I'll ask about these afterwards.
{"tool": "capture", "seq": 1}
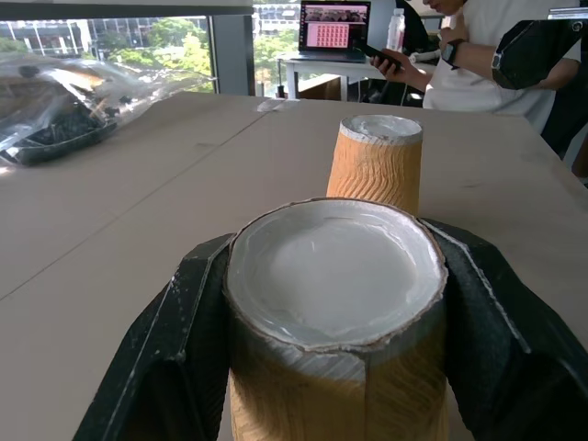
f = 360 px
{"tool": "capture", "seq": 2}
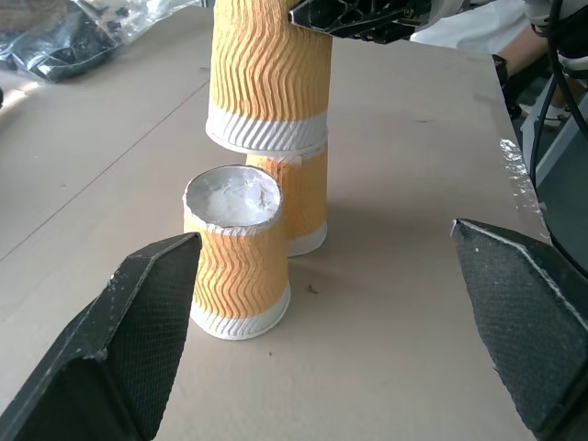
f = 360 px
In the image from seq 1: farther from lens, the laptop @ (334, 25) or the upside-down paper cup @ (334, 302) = The laptop.
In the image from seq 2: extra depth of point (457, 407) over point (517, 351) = 12.2 centimeters.
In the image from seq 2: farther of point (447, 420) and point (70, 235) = Point (70, 235).
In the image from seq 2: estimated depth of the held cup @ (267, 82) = 18.0 centimeters.
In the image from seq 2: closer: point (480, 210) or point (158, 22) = Point (480, 210).
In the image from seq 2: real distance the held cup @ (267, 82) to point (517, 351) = 15.6 centimeters.
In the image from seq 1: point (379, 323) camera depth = 6.5 centimeters.
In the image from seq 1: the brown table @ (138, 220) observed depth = 28.2 centimeters.
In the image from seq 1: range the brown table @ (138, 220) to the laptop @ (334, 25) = 140.3 centimeters.
